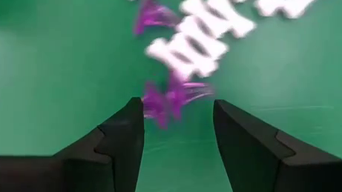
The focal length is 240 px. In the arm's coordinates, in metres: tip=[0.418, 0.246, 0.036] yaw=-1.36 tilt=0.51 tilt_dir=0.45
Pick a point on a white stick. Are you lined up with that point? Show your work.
White stick: pixel (205, 42)
Where the gripper would land: (181, 107)
Gap right in the picture ≈ 0.013 m
Gap up in the picture ≈ 0.031 m
Picture right, in the arm's axes = (cos(yaw), sin(yaw)) = (cos(-1.36), sin(-1.36)) = (0.209, -0.978)
Picture up, in the arm's axes = (-sin(yaw), cos(yaw)) = (0.978, 0.209)
Move = gap right × picture right + gap up × picture up = 0.013 × (0.209, -0.978) + 0.031 × (0.978, 0.209) = (0.033, -0.006) m
Target = tip + move = (0.418, 0.246) + (0.033, -0.006) = (0.451, 0.240) m
Distance to move = √(0.033² + (-0.006)²) = 0.034 m
Lined up (within 0.02 m)? 0.034 ≥ 0.02, so no
